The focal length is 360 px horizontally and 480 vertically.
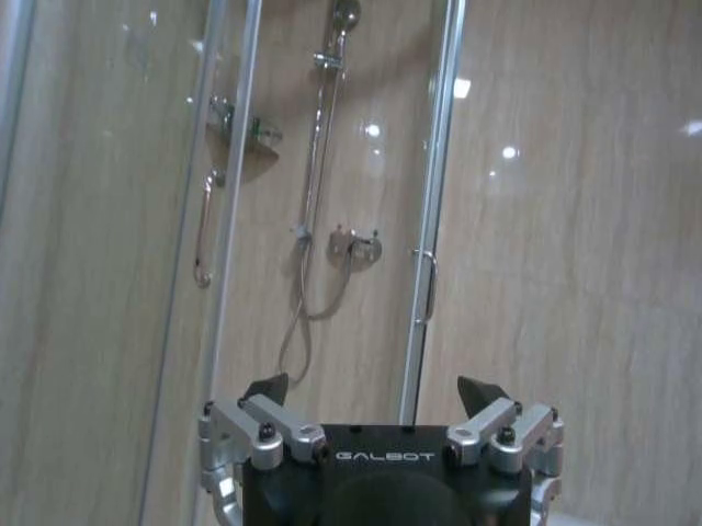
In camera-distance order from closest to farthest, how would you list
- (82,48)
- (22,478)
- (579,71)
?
(22,478)
(82,48)
(579,71)

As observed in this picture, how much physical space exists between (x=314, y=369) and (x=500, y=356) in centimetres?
68.5

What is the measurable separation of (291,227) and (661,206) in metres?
1.349

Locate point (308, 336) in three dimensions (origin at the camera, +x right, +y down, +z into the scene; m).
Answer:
(-0.170, 0.198, 1.344)

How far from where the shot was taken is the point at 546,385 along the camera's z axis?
1274mm

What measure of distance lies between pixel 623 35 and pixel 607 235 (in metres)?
0.570

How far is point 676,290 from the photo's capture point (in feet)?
4.067

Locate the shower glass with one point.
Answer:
(131, 219)

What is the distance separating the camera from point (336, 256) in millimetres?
1357

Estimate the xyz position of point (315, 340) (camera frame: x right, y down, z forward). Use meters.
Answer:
(-0.145, 0.207, 1.341)

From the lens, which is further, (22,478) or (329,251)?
(329,251)

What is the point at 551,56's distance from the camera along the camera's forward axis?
1.346 metres

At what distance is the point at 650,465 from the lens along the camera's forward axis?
1218mm

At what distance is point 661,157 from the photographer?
1.279 m

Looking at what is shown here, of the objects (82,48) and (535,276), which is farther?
(535,276)

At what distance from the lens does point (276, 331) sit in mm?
1356

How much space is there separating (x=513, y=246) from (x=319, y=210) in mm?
732

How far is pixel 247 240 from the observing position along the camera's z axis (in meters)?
1.392
